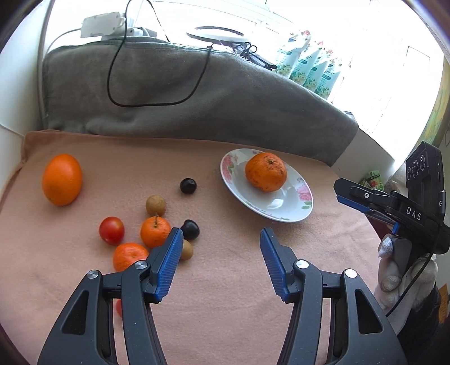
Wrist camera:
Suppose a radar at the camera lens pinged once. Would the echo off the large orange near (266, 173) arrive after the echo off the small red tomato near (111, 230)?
yes
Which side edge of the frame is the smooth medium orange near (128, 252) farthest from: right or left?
right
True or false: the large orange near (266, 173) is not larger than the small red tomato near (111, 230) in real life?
false
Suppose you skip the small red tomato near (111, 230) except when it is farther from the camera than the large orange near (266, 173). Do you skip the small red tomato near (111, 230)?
yes
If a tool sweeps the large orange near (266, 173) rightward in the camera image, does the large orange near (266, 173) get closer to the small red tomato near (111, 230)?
no
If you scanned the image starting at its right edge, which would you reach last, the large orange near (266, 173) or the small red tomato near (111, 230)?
the small red tomato
